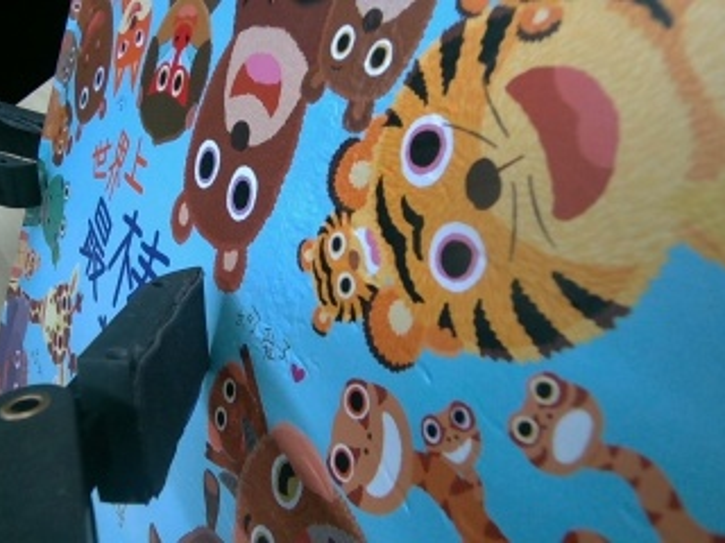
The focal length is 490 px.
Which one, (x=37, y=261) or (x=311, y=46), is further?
(x=37, y=261)

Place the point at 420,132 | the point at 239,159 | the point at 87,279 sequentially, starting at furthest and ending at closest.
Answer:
the point at 87,279, the point at 239,159, the point at 420,132

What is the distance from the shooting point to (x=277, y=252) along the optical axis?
88 mm

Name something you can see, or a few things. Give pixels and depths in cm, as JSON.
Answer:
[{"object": "cover", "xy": [519, 340], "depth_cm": 5.9}]

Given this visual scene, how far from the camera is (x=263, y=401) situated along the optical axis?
88mm

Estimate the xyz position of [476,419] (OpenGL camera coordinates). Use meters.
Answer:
(0.014, -0.018, -0.062)

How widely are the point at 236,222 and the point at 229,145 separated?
1.07 inches

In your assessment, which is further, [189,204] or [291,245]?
[189,204]

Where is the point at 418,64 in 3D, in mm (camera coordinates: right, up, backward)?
(8, 29, -70)

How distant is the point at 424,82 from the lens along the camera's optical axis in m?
0.069

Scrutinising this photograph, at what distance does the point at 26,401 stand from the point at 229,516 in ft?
0.160

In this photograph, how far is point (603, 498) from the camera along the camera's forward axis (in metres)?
0.053

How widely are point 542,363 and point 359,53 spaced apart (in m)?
0.059

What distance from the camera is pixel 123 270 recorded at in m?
0.148

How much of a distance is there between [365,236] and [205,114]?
0.071 meters

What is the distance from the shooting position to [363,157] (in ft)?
0.249

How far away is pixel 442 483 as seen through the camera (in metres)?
0.064

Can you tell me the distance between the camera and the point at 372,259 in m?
0.073
